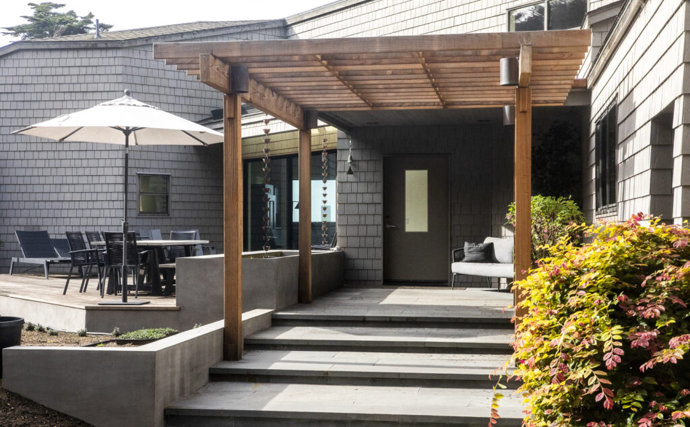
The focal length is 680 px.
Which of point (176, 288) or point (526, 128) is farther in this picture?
point (176, 288)

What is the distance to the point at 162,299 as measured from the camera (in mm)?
8555

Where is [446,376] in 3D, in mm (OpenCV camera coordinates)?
(750, 1203, 5051)

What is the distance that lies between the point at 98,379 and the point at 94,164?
10.2m

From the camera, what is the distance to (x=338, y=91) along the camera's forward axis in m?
6.78

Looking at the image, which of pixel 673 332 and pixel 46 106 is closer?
pixel 673 332

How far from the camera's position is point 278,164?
13016mm

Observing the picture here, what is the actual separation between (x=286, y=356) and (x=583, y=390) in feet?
10.5

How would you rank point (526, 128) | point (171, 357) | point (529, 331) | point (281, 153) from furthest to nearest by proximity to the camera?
point (281, 153) → point (526, 128) → point (171, 357) → point (529, 331)

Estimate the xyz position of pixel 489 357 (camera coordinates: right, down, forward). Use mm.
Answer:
(1173, 1173, 5547)

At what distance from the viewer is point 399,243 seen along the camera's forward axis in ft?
35.0

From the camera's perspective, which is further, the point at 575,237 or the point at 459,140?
the point at 459,140

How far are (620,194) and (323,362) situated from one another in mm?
2996

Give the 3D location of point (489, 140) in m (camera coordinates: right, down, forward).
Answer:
(2.17, -1.10, 10.24)

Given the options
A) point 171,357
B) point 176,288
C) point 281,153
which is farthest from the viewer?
point 281,153

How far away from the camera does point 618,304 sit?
9.93 ft

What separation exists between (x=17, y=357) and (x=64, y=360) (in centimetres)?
36

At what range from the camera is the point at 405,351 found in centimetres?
586

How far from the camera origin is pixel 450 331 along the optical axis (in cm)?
628

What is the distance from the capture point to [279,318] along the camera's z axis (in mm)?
6781

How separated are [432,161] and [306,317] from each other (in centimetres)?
456

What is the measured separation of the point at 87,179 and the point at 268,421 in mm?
10592

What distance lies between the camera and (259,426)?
4523 mm
